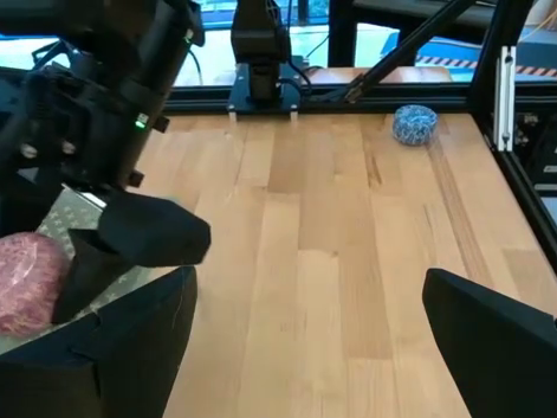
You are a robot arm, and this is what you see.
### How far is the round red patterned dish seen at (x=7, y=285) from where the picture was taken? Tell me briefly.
22.8 cm from the camera.

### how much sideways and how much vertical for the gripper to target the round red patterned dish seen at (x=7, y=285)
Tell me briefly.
Just 17.0 cm left and 6.1 cm down.

